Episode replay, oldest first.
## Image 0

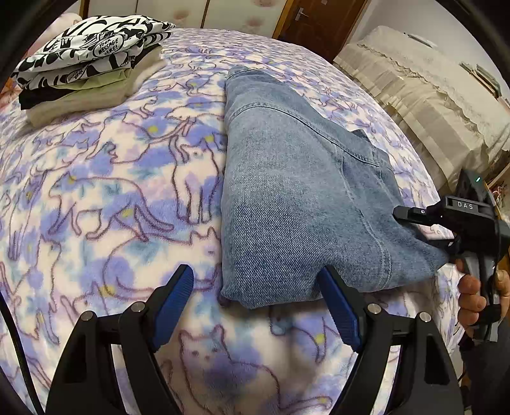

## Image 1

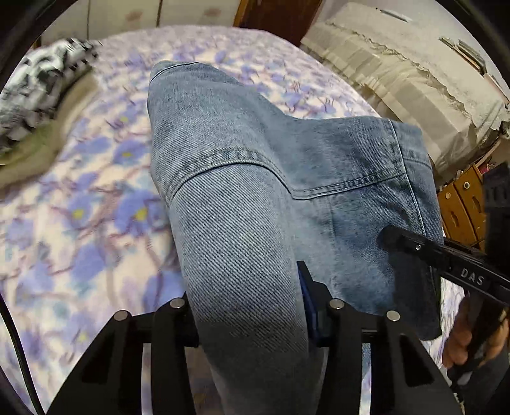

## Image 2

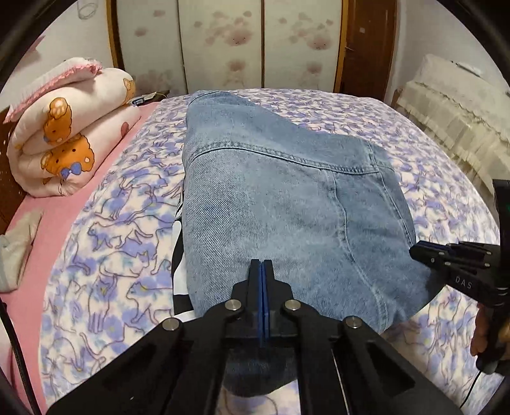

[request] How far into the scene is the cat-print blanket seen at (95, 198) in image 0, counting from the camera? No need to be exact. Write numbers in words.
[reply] Fifteen centimetres.
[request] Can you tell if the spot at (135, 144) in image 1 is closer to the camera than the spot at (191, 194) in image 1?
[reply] No.
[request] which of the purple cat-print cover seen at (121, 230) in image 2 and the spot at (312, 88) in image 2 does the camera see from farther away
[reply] The spot at (312, 88) in image 2.
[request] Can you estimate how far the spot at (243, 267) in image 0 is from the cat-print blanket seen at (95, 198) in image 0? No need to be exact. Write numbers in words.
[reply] Sixteen centimetres.
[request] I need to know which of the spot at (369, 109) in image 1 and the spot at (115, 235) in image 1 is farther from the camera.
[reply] The spot at (369, 109) in image 1.
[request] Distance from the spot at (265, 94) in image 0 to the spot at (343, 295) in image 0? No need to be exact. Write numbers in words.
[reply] Twenty-three centimetres.
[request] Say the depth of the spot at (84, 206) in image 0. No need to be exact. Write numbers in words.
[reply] Fourteen centimetres.
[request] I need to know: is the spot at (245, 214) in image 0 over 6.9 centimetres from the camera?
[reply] Yes.
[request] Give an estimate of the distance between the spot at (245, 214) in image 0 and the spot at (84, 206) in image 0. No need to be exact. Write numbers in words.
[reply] Sixteen centimetres.
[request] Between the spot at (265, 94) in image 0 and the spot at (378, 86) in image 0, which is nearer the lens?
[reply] The spot at (265, 94) in image 0.
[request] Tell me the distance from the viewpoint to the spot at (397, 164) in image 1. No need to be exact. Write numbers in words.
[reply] Fifteen centimetres.
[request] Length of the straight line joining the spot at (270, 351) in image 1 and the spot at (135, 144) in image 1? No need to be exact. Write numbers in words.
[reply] Twenty-four centimetres.
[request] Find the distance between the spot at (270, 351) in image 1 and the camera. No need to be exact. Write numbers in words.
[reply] Six centimetres.
